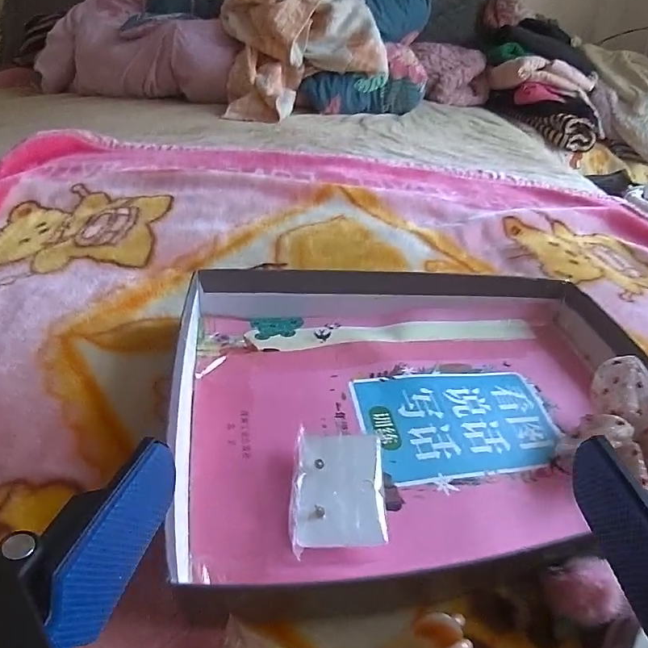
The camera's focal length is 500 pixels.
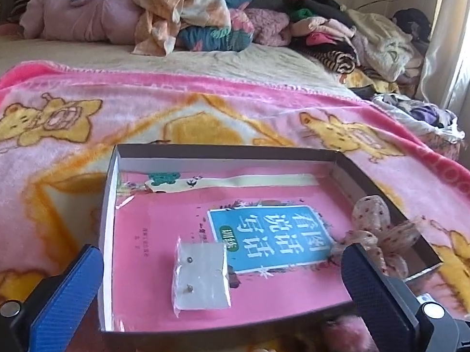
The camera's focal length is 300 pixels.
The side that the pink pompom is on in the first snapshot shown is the right.
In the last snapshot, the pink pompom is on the right.
